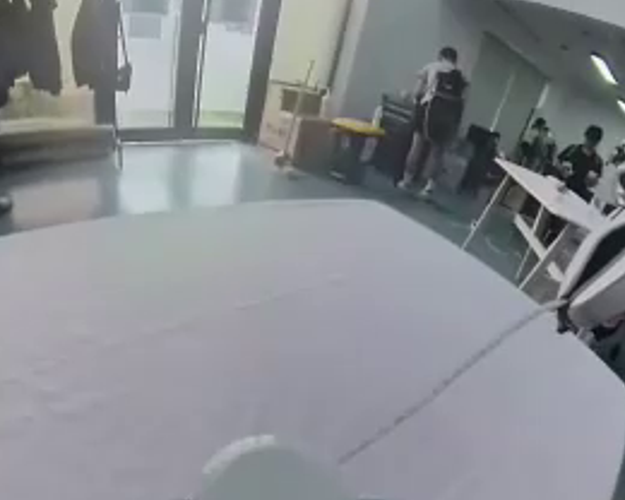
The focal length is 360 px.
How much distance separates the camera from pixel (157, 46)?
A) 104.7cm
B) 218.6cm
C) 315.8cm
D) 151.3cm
C

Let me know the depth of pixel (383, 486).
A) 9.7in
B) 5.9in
A

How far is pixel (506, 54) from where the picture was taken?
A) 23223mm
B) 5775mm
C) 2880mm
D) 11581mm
B

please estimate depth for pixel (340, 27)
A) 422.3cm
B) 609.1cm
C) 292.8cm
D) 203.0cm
A

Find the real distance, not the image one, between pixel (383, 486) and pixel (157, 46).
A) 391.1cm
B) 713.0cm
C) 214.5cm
A

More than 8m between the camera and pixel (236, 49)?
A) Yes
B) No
B

